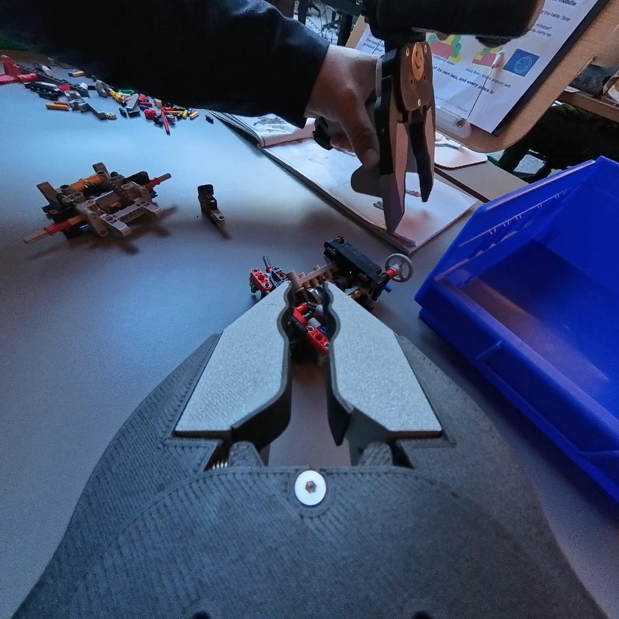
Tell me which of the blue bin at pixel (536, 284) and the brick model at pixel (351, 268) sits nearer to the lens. the brick model
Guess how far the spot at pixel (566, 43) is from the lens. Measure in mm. Depth: 320 millimeters.
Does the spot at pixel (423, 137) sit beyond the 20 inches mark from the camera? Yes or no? No
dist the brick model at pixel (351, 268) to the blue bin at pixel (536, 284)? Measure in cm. The distance is about 24.7 centimeters.
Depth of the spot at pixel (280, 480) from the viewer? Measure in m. About 0.051 meters from the camera.
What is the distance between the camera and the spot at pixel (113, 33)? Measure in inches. Its depth is about 8.1 inches.
